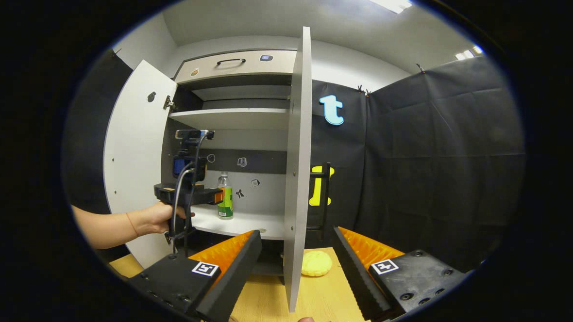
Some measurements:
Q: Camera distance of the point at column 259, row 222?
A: Roughly 585 mm from the viewpoint.
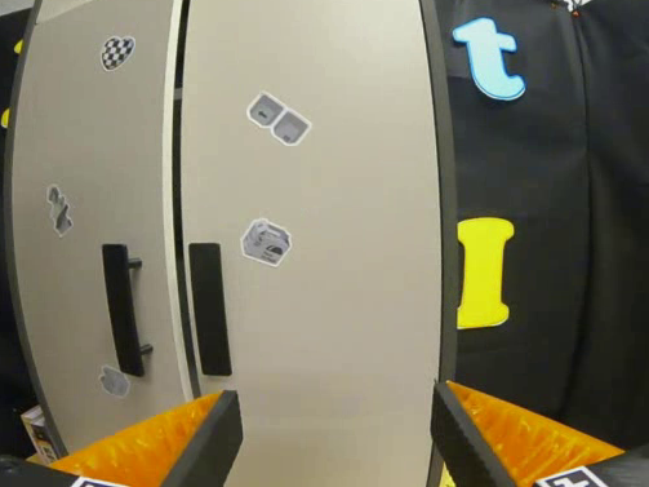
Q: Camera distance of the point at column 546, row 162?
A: Roughly 993 mm from the viewpoint.
